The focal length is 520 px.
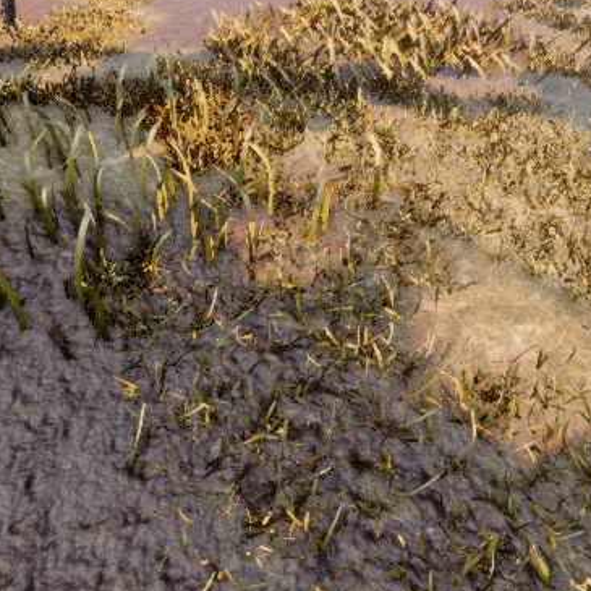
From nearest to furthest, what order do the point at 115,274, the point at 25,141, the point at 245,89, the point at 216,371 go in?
1. the point at 216,371
2. the point at 115,274
3. the point at 25,141
4. the point at 245,89

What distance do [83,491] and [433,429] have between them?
270 centimetres

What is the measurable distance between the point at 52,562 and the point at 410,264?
4.24m

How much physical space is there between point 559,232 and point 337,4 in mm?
9729

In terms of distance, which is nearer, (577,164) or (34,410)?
(34,410)

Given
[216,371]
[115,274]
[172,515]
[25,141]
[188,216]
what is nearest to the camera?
[172,515]

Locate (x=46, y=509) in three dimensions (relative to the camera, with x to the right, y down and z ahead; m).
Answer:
(-1.71, 1.44, 3.89)

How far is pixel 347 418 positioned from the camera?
4.47 m

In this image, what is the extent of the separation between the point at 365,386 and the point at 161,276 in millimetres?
2487

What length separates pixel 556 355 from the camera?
16.4 feet

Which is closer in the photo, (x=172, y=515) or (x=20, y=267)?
(x=172, y=515)

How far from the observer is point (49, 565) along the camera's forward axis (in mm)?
3637

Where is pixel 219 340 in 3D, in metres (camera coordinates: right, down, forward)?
(-0.71, 0.40, 5.04)

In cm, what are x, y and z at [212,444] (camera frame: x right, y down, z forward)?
(-64, 114, 427)

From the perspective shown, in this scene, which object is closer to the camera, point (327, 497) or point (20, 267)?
point (327, 497)

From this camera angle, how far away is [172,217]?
6.44 m

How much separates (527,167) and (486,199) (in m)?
1.35

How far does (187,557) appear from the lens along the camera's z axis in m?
3.69

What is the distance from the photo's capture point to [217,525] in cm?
383

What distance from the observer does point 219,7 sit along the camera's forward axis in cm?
1393

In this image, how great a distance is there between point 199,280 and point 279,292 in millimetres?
947

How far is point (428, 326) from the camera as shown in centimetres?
514

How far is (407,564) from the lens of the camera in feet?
12.1
